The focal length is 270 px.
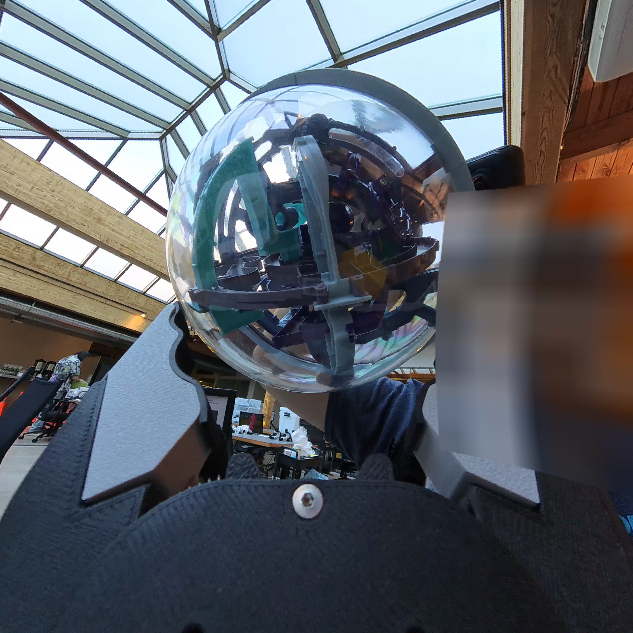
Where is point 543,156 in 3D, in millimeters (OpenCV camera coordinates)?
(1562, -1098, 1825)

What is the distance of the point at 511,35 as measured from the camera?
5.388 ft

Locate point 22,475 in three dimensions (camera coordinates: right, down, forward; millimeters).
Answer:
(-3237, 1754, 2928)

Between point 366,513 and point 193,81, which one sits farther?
point 193,81

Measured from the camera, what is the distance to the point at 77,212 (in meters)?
3.45

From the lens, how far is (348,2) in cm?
268.2

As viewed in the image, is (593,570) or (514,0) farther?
(514,0)

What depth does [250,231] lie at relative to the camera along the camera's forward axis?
10.0 cm

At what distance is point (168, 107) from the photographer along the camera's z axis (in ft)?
16.22

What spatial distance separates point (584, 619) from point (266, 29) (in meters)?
5.05

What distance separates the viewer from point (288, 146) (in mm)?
98

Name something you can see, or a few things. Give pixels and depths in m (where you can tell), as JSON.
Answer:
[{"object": "person", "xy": [68, 370], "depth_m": 3.732}, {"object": "maze ball", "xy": [308, 246], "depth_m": 0.097}, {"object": "small dark shiny ball", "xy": [342, 216], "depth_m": 0.098}, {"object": "glass skylight", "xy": [239, 68]}]

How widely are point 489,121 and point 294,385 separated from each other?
3.96 metres

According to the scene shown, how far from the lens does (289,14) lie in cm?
307.3

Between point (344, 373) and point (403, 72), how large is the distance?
4.05m

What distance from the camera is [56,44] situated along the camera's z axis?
365.0cm

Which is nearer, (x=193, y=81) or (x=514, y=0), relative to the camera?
(x=514, y=0)

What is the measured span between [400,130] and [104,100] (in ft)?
22.09
